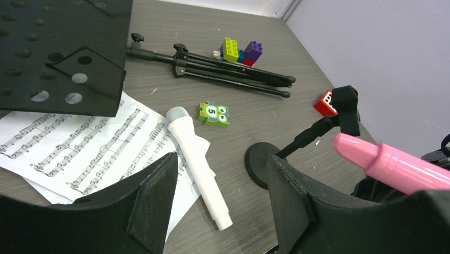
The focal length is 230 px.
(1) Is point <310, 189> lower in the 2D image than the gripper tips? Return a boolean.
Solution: True
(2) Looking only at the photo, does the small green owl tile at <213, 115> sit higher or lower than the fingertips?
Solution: Higher
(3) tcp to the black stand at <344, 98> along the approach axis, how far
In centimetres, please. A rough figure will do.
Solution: ~16 centimetres
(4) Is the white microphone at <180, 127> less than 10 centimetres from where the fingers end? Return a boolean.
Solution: False
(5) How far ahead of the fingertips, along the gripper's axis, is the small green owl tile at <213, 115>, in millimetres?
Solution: ~255 millimetres
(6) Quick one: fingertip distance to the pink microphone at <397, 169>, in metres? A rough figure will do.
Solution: ~0.15 metres
